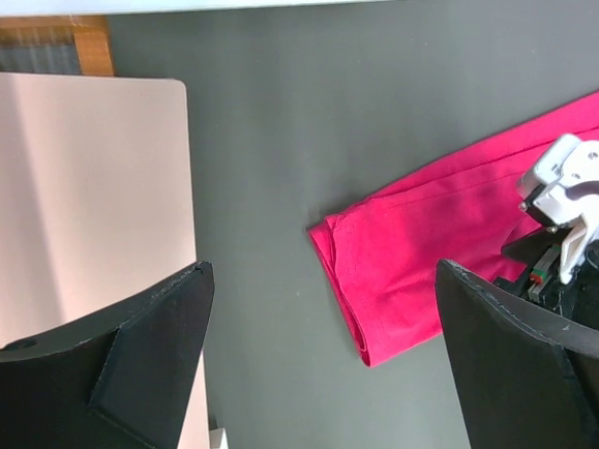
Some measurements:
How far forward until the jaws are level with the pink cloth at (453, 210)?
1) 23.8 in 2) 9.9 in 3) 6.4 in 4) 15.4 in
3
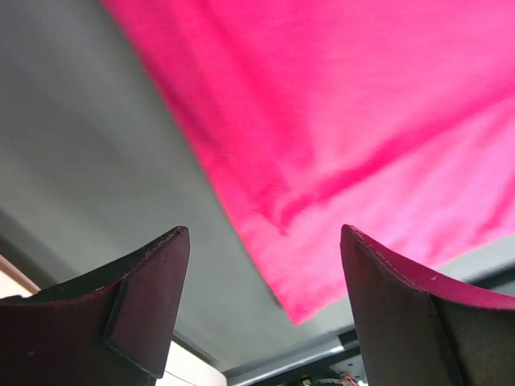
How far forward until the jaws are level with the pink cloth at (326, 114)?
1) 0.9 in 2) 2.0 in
2
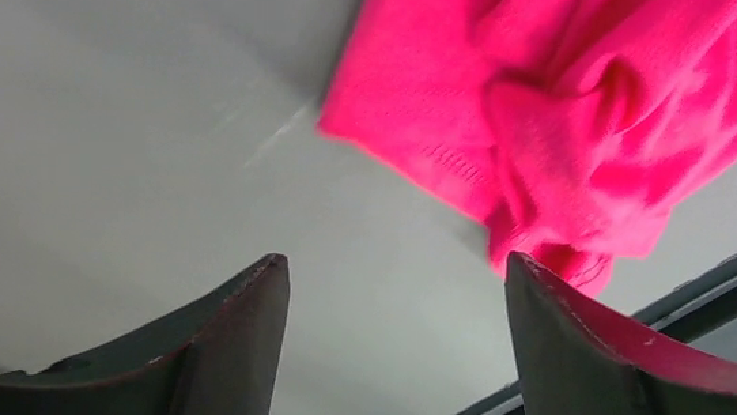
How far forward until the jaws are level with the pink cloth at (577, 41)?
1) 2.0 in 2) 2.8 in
1
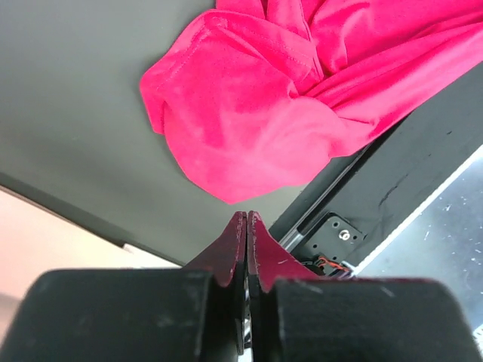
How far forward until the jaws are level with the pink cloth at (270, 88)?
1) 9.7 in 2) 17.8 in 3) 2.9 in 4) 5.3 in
4
